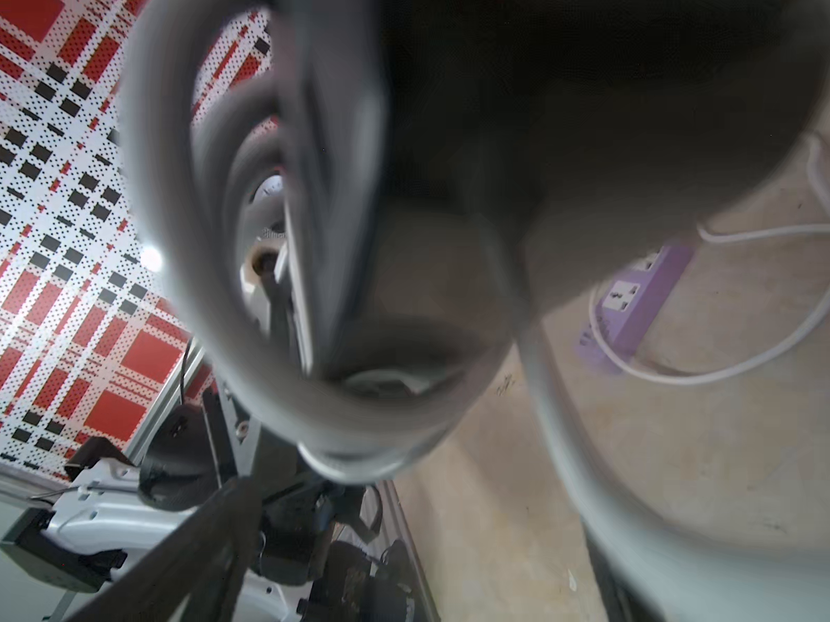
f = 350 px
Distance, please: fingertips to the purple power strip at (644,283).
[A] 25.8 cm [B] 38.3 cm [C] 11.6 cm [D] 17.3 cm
B
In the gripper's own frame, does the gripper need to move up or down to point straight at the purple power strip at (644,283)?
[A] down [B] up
A
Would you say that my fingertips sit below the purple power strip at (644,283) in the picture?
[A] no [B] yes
B
